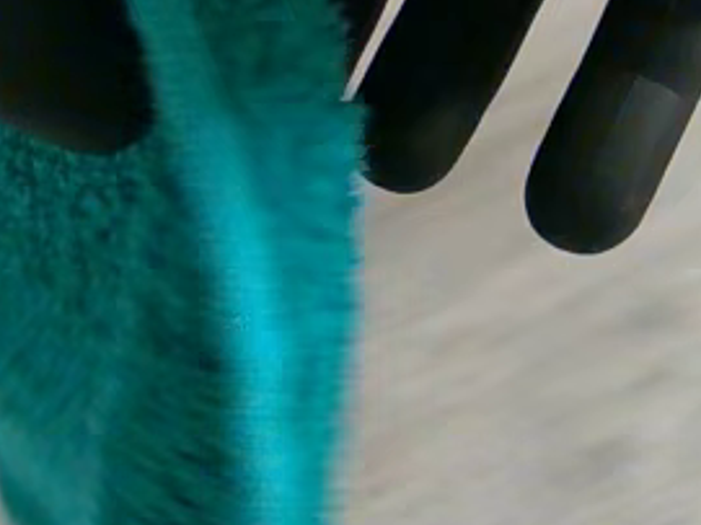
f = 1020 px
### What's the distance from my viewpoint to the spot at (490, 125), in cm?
61.4 cm

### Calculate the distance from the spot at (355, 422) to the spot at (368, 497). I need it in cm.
4.1 cm

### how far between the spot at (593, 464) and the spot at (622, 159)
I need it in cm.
46.7 cm

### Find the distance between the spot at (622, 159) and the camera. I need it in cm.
12.4 cm

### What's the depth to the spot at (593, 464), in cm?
56.5 cm

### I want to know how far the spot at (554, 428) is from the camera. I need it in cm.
57.0 cm

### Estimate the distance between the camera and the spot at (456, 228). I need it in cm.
59.9 cm

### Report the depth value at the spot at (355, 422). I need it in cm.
57.4 cm

